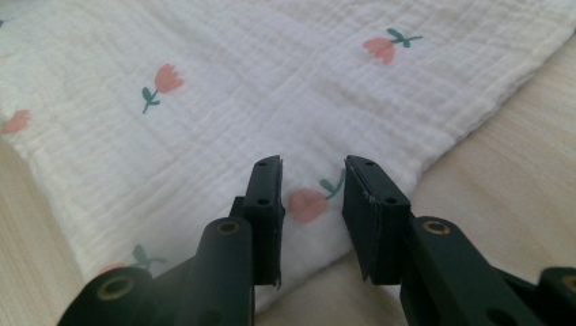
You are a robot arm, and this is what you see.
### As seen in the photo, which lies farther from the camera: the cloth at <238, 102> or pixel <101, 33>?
pixel <101, 33>

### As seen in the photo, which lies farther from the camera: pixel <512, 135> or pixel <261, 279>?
pixel <512, 135>

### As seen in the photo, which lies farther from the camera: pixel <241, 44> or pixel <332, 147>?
pixel <241, 44>

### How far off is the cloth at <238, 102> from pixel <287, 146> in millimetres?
33 millimetres

